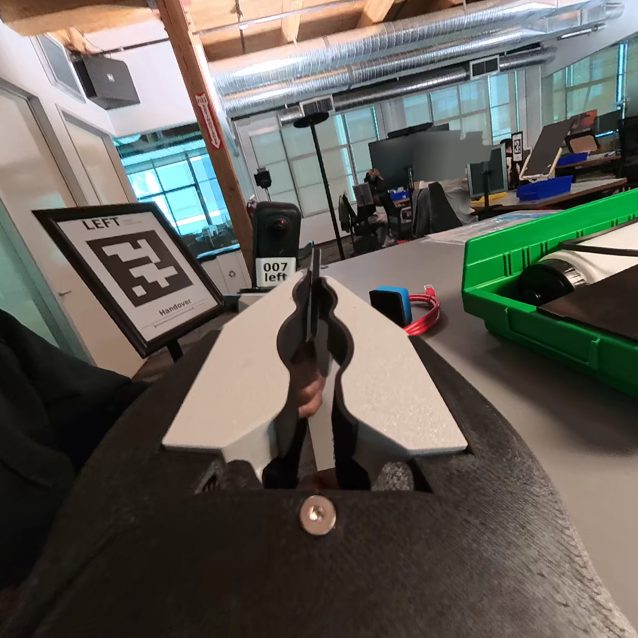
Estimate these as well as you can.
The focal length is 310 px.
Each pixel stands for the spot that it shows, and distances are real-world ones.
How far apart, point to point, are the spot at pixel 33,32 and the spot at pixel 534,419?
4.108 m.
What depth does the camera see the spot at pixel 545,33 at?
4.564 m.
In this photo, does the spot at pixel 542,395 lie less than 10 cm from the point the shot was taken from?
No.
